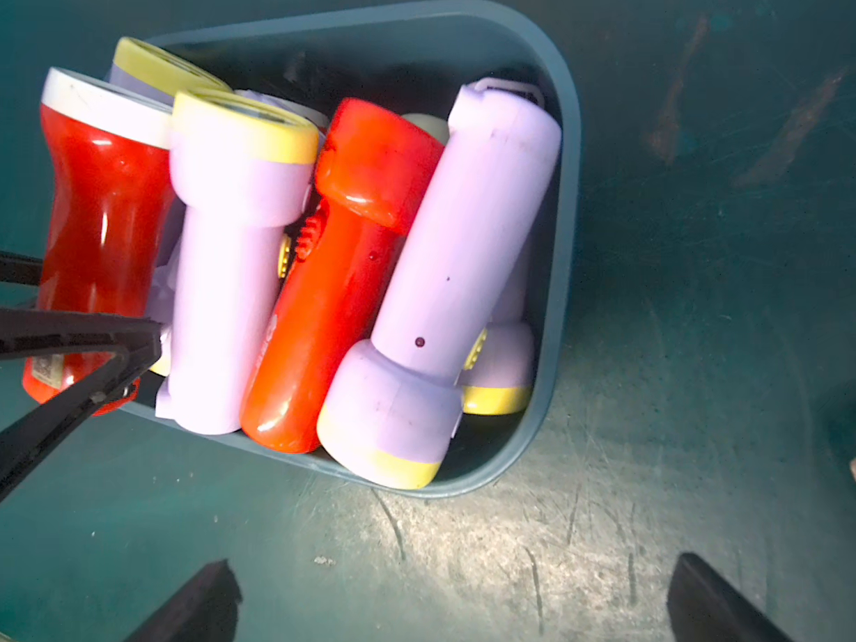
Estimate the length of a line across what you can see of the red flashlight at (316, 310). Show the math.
True size ≈ 12.5 cm
Edge pixels: (262, 444), (396, 115)
Size in pixels = √((396 − 262)² + (444 − 115)²) = 355 px
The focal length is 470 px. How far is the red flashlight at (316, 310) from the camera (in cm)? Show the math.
Depth = focal length × true size / size in pixels = 470 × 12.5 / 355 = 16.5 cm
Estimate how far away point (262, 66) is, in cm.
20.7
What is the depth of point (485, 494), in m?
0.226
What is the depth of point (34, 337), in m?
0.140
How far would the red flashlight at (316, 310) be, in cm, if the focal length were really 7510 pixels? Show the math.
Depth = focal length × true size / size in pixels = 7510 × 12.5 / 355 = 264.4 cm
